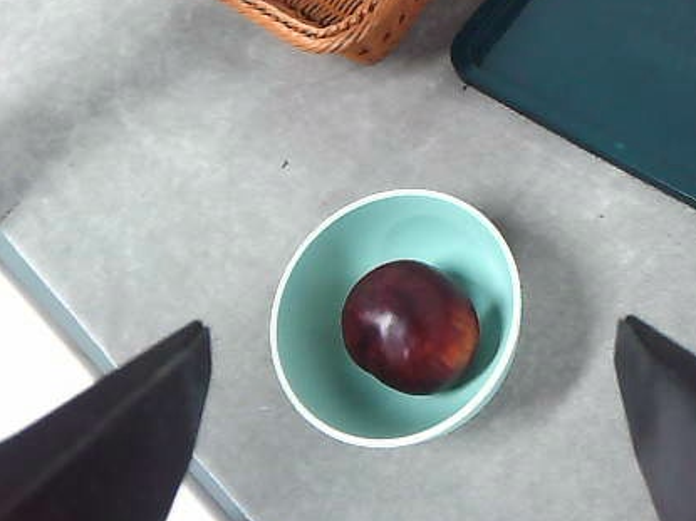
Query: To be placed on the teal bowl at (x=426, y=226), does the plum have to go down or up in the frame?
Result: up
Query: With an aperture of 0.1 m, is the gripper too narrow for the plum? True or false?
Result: false
